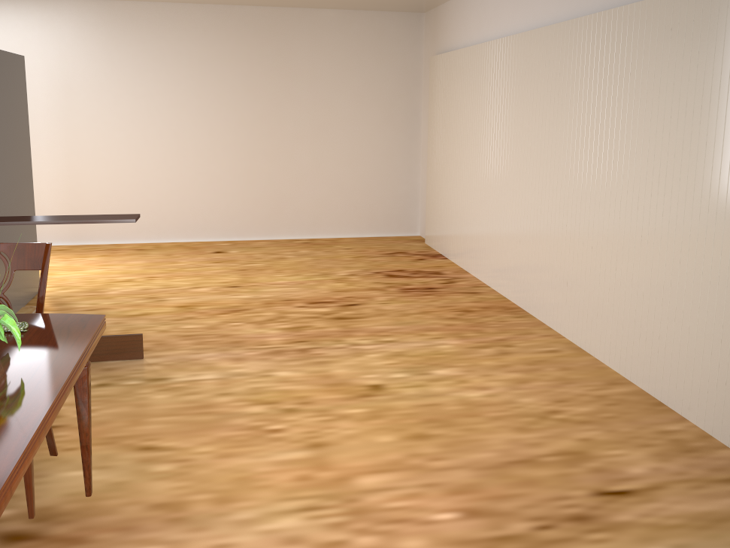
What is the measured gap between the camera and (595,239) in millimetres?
3816

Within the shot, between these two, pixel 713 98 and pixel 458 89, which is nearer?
pixel 713 98

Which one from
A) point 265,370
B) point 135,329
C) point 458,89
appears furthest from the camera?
point 458,89

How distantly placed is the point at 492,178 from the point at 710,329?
8.36 ft

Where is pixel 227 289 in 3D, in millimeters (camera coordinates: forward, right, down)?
(5237, -1080, 118)

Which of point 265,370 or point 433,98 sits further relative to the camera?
point 433,98

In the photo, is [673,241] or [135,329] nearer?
[673,241]

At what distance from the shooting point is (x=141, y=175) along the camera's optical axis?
6.84 metres

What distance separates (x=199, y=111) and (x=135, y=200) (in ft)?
3.75

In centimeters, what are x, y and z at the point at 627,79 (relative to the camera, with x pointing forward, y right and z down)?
(341, 137, -101)

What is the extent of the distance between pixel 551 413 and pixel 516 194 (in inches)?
81.2

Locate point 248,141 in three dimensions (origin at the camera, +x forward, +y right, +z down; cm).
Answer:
(697, -124, -141)

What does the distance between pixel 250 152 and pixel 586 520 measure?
216 inches

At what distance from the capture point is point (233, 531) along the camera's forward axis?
2289 millimetres

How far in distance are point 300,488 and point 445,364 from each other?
1423 millimetres

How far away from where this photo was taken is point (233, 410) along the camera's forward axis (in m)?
3.17

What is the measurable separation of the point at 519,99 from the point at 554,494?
2998 mm

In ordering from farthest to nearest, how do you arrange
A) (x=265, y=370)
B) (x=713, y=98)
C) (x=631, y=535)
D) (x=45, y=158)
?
(x=45, y=158), (x=265, y=370), (x=713, y=98), (x=631, y=535)

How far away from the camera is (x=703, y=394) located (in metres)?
3.02

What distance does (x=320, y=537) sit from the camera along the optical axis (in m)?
2.27

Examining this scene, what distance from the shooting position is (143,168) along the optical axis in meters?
6.83

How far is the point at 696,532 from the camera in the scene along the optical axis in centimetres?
232

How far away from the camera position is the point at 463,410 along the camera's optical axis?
3.20 meters
